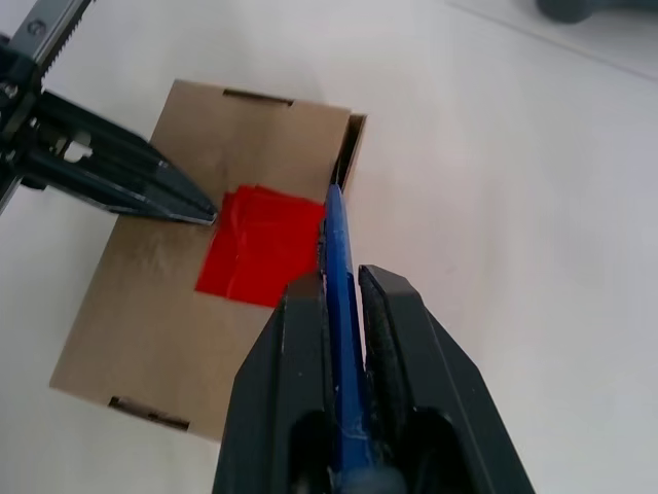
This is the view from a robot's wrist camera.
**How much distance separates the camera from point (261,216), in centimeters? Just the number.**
15.9

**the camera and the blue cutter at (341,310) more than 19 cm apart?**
no

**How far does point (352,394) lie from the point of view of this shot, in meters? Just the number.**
0.068

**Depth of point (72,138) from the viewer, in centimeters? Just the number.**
15.0

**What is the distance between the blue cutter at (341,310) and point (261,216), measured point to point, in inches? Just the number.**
3.4

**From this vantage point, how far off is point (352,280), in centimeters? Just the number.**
8.8

